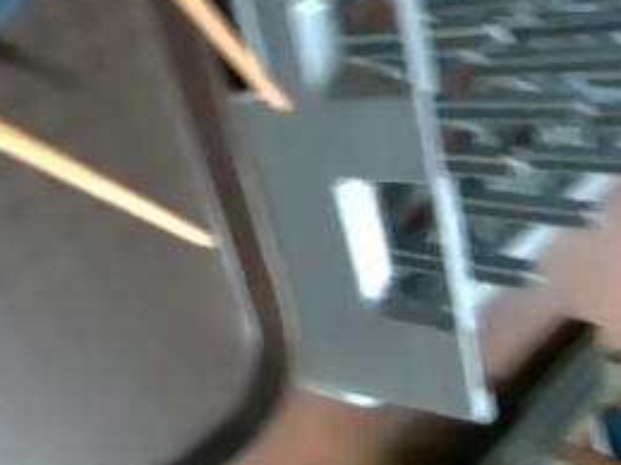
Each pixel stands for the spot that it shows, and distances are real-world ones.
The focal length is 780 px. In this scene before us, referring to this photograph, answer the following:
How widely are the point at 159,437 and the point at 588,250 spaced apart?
1.260 feet

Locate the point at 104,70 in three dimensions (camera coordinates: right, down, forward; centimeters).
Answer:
(-7.8, -6.2, 29.0)

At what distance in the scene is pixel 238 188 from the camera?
13.15 inches

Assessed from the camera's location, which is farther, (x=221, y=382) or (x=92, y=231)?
(x=221, y=382)

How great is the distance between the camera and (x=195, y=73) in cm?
31.2

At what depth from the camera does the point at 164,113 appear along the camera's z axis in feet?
1.03

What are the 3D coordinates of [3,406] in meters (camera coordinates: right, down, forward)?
(-0.115, 0.066, 0.275)

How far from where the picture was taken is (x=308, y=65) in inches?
11.49

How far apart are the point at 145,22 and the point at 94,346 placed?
0.424 feet

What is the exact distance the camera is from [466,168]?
1.465 feet

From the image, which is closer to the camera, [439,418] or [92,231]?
[92,231]

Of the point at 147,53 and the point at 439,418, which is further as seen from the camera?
the point at 439,418

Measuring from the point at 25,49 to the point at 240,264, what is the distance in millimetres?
137

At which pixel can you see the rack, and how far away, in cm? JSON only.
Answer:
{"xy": [415, 329], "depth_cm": 32.8}

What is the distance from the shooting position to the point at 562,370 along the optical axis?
56.1 centimetres

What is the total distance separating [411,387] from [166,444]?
0.11 metres

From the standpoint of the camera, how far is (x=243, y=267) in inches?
13.93

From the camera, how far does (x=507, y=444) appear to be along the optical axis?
51.0cm
